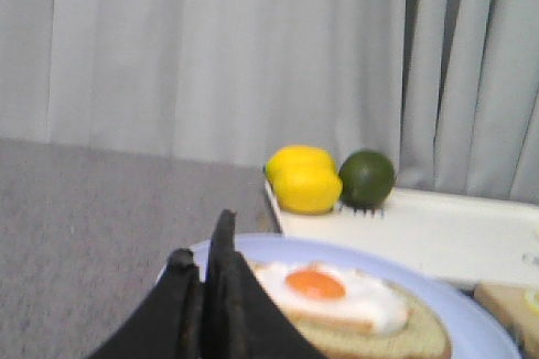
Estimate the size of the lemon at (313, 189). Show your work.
Actual size ≈ 7.6 cm
Edge pixels: (273, 189), (341, 189)
Size in the image = 341 - 273 = 68 px
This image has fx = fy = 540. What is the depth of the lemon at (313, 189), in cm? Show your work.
Distance from the camera = focal length * actual size / size in the image = 540 * 7.6 / 68 = 60.4 cm
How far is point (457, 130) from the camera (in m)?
0.804
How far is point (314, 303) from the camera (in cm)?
34.6
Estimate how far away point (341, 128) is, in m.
0.804
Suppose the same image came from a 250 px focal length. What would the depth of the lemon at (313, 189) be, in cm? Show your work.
Distance from the camera = focal length * actual size / size in the image = 250 * 7.6 / 68 = 27.9 cm
